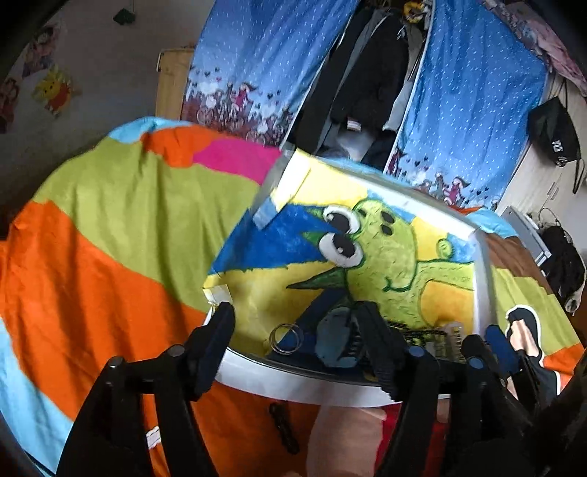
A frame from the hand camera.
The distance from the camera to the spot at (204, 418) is 13.7 centimeters.
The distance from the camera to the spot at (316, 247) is 26.0 centimeters.
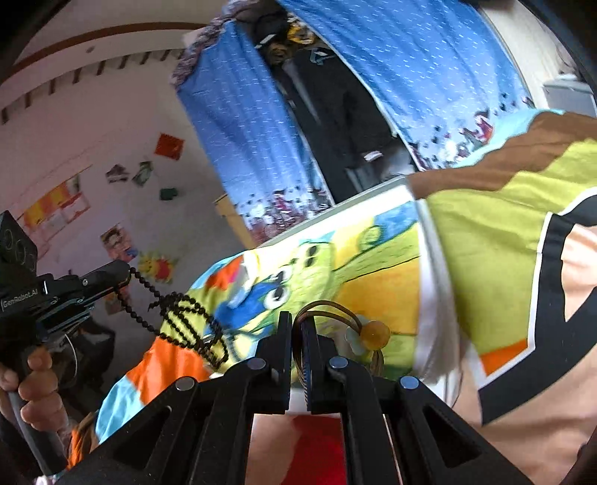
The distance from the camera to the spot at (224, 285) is 66.8 centimeters.
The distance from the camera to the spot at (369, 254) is 27.9 centimeters.
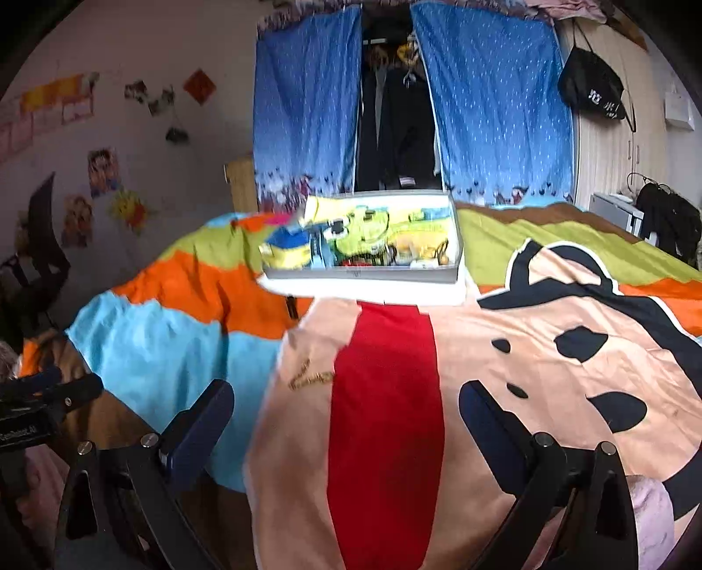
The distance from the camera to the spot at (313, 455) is 21.7 centimeters.
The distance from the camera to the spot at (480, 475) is 16.7 centimeters.
